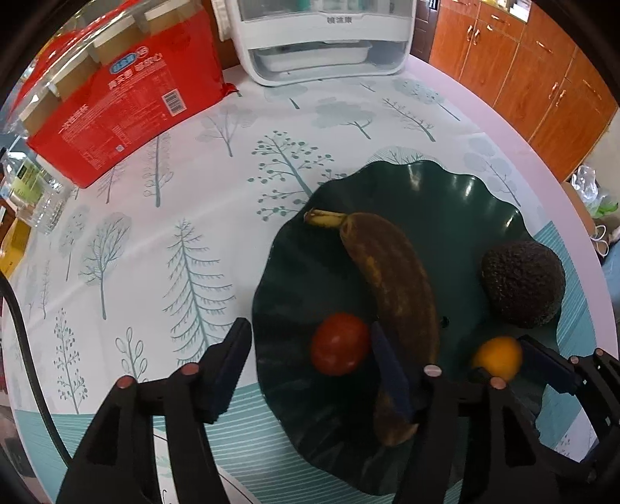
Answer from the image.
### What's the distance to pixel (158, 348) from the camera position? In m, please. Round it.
0.15

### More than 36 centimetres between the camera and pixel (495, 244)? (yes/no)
no

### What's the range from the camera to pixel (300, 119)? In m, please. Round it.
0.23

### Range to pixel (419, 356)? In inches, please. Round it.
4

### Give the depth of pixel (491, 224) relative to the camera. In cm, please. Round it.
15

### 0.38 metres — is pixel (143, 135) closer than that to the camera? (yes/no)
yes

